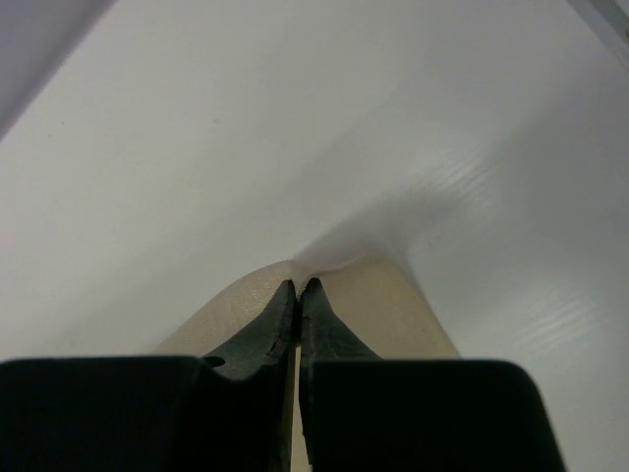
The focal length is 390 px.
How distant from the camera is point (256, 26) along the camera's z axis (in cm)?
28.3

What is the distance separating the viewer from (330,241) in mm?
274

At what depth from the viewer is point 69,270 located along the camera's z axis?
34.2 centimetres

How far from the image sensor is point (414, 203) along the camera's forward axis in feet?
0.84

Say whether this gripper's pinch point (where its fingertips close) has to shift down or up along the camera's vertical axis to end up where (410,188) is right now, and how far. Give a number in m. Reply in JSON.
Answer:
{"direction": "up", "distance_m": 0.053}

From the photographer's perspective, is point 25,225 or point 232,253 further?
point 25,225

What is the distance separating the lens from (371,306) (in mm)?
268

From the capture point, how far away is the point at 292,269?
0.926ft

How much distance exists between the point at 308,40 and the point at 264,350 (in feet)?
0.82

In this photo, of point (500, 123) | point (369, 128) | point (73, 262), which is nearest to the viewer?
point (500, 123)

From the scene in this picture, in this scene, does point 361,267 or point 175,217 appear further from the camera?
point 175,217

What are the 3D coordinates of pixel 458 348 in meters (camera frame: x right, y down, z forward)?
(0.093, 0.072, 0.252)

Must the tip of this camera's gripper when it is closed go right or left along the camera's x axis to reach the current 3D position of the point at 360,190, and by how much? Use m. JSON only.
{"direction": "right", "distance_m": 0.035}

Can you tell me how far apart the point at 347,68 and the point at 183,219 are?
6.60 inches

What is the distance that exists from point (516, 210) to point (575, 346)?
0.293 ft

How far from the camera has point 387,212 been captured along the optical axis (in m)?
0.26

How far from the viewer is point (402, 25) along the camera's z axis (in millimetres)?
254

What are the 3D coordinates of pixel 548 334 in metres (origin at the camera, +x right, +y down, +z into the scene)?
(0.143, 0.059, 0.237)

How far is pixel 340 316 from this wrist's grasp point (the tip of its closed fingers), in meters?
0.13

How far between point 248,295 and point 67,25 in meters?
0.27

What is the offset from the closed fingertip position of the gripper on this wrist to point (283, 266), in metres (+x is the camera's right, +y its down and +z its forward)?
(-0.019, 0.001, 0.135)

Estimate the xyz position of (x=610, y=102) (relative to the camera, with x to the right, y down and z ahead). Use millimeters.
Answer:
(171, -79, 223)

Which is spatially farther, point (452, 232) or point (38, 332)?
point (38, 332)

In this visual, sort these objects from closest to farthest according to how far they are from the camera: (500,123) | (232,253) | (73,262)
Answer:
(500,123) < (232,253) < (73,262)

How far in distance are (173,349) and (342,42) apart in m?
0.27

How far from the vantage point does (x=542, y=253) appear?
0.24 metres

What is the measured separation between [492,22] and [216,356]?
260mm
